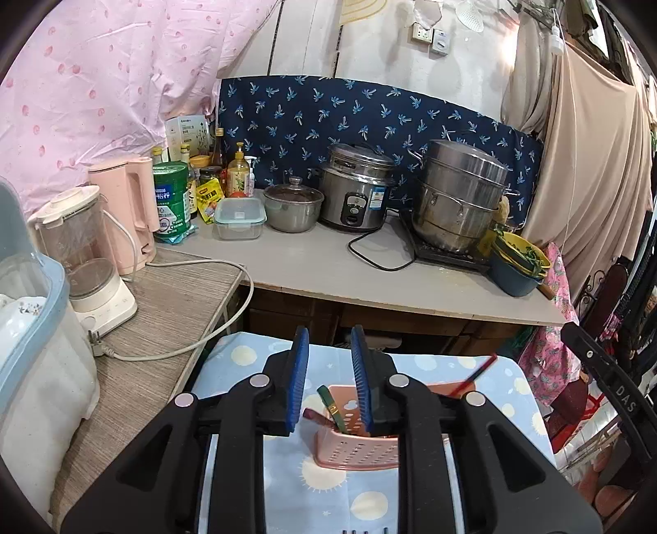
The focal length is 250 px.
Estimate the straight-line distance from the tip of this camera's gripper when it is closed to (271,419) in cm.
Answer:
7.0

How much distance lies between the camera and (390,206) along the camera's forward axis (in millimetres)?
1060

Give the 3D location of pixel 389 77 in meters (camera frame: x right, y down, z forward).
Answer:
(0.252, -0.803, 0.829)

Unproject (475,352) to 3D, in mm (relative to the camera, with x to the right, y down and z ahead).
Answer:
(560, 331, 811)

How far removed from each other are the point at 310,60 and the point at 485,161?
817 mm

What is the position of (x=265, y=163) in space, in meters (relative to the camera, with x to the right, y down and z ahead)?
(-0.283, -0.449, 1.017)

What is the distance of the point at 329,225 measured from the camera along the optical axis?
82.9 centimetres

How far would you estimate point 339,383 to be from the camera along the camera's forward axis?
0.400m

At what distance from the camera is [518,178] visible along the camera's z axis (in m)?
0.813

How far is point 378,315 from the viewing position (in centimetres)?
70.4

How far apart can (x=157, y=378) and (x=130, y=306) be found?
0.478ft

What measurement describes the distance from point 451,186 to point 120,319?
0.828m

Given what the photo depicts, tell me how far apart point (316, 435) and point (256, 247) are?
493 millimetres

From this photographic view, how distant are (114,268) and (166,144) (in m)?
0.573

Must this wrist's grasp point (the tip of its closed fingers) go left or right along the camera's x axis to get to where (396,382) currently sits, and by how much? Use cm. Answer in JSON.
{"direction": "right", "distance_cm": 2.2}

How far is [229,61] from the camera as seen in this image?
2.330 ft

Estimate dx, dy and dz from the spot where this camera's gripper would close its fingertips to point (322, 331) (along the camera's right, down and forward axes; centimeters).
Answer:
(-2.2, 17.2, 65.8)

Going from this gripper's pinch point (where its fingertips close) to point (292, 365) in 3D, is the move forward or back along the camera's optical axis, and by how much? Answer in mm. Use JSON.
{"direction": "back", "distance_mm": 43}

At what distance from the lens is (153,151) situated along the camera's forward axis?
58.8 centimetres

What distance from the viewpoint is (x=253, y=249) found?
2.113 feet

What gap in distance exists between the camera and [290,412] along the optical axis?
0.067m

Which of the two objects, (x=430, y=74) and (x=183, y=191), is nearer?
(x=183, y=191)

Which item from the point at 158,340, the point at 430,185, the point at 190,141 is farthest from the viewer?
the point at 190,141

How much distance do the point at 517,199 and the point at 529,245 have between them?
0.850 ft

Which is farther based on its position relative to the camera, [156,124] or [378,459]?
[156,124]

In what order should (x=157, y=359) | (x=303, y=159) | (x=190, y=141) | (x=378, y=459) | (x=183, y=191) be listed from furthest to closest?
(x=303, y=159)
(x=190, y=141)
(x=183, y=191)
(x=157, y=359)
(x=378, y=459)

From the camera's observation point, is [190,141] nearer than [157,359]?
No
